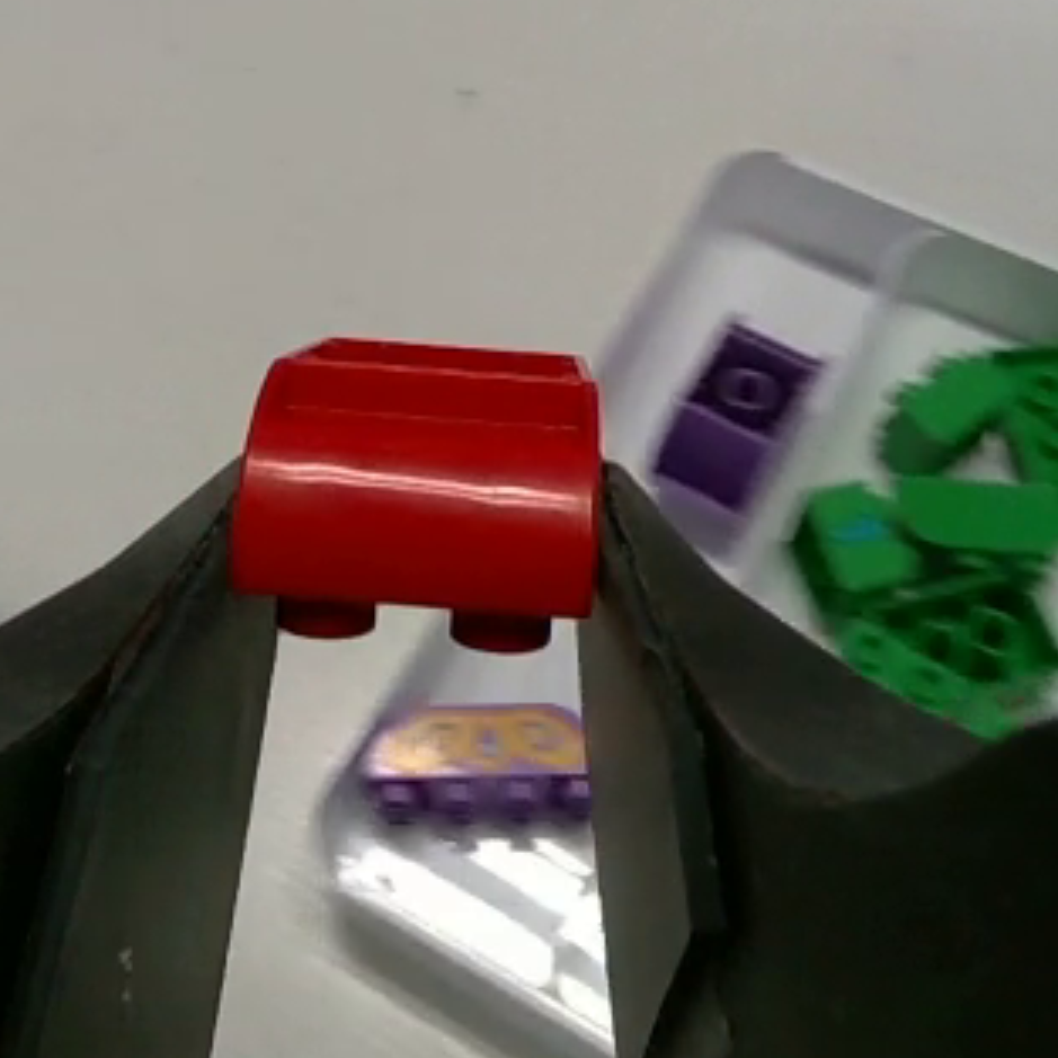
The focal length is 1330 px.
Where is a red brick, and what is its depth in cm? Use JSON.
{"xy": [417, 478], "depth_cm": 11.4}
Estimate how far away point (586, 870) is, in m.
0.35
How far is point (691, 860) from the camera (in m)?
0.07
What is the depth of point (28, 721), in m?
0.08
